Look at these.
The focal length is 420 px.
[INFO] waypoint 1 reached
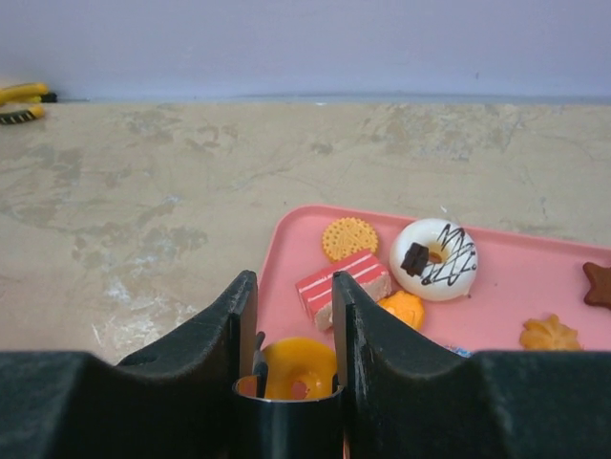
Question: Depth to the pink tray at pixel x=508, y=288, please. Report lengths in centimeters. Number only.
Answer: 33.1

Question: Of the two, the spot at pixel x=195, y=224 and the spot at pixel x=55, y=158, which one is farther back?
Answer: spot at pixel x=55, y=158

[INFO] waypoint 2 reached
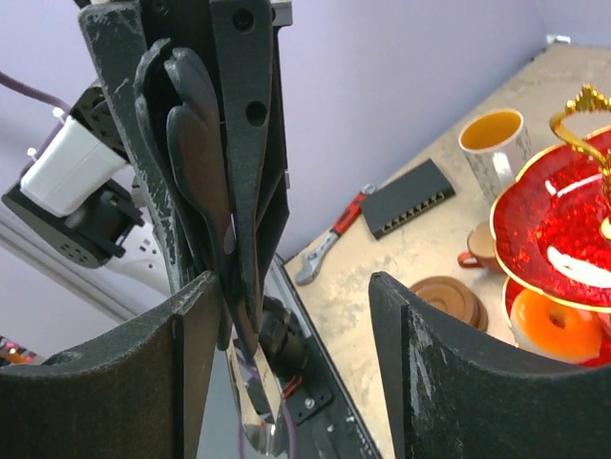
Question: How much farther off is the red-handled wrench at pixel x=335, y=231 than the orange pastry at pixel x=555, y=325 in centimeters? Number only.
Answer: 49.0

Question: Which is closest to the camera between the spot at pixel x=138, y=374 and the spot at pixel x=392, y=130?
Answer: spot at pixel x=138, y=374

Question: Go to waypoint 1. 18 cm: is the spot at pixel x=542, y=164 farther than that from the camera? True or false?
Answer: true

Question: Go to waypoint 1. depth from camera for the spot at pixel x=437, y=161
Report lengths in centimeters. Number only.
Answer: 41.2

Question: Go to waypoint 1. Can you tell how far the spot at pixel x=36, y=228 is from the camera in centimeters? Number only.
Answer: 39.6

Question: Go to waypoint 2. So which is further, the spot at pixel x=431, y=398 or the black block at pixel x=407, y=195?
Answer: black block at pixel x=407, y=195

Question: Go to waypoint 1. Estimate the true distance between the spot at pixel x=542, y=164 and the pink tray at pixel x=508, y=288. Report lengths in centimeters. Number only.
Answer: 14.7

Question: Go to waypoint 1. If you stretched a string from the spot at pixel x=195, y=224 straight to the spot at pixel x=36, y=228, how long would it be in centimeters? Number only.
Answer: 15.8

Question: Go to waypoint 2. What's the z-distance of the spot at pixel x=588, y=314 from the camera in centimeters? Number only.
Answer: 33.0

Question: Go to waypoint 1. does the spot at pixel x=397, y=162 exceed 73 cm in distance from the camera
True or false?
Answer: false

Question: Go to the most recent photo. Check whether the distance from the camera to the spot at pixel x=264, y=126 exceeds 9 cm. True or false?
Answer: true

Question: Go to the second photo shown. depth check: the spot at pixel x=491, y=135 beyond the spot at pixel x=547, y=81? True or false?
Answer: false

